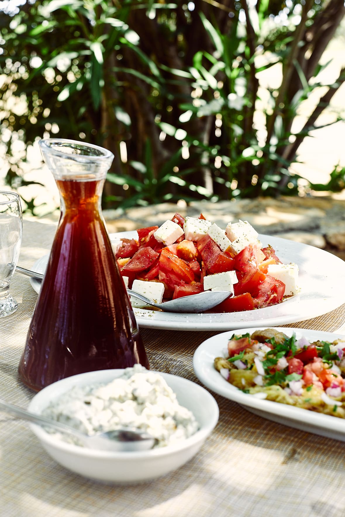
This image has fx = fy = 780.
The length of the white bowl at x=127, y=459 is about 11.4 centimeters.
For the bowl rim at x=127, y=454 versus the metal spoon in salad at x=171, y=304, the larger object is the metal spoon in salad.
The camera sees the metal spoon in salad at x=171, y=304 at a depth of 71.8 centimeters.
